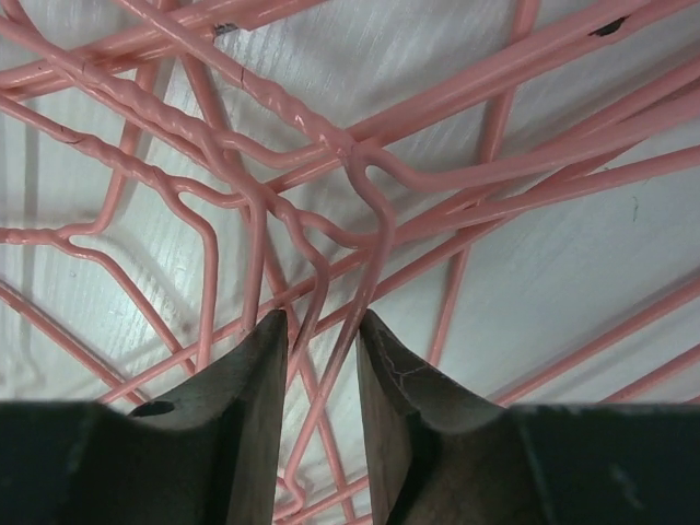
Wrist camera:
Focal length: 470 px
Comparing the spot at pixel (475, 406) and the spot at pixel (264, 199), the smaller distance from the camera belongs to the spot at pixel (475, 406).
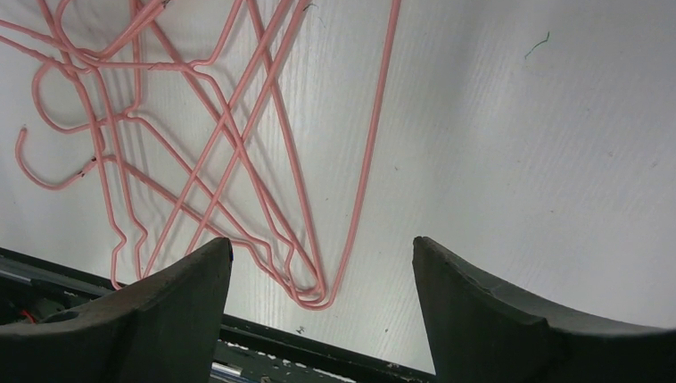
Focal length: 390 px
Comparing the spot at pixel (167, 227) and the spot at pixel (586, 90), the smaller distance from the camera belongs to the spot at pixel (586, 90).
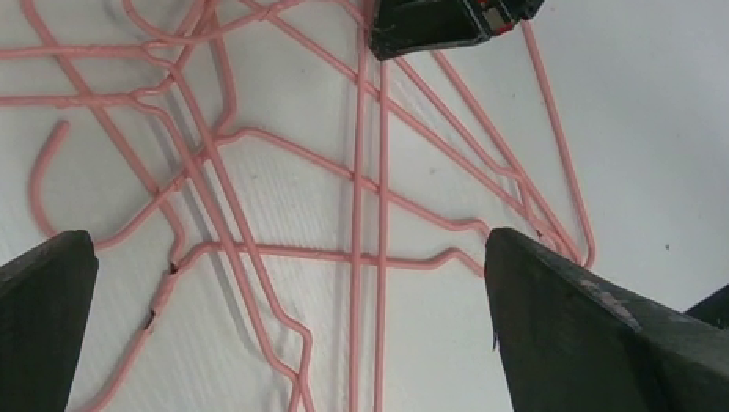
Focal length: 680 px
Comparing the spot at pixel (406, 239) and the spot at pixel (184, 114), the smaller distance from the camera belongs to the spot at pixel (184, 114).
